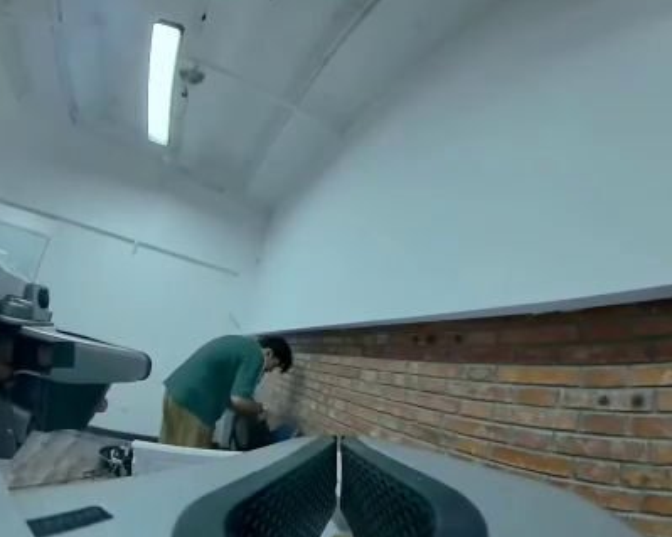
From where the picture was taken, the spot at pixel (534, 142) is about 26 inches away.
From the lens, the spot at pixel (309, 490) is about 3 inches away.
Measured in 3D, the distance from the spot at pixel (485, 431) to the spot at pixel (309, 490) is 32 inches.
